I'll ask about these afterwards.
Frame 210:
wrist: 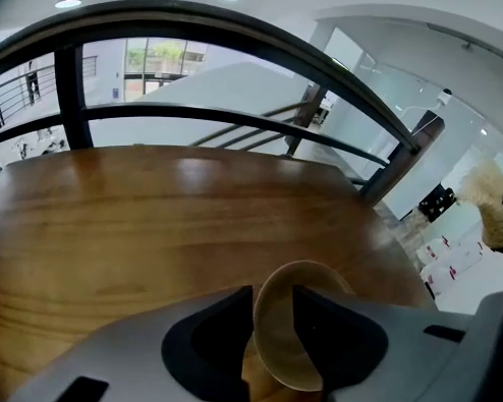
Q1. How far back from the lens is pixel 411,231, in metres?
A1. About 1.927 meters from the camera.

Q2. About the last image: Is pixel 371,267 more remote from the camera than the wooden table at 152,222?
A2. Yes

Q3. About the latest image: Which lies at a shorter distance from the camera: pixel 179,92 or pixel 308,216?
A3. pixel 308,216

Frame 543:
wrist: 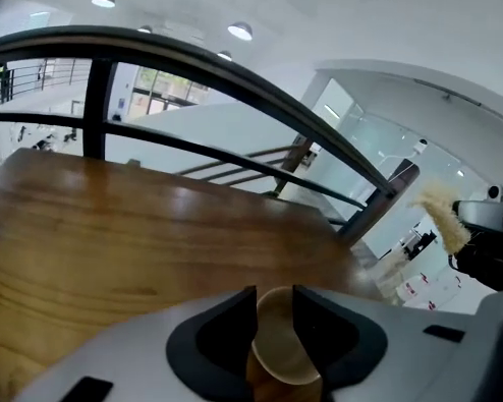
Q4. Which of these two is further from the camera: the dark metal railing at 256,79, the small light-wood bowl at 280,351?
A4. Looks like the dark metal railing.

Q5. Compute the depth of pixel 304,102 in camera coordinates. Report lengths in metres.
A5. Maybe 2.611 meters.

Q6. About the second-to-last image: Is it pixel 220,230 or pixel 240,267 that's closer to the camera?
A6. The nearer one is pixel 240,267.

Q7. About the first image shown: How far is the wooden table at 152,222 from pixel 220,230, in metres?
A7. Best guess: 0.092 meters.

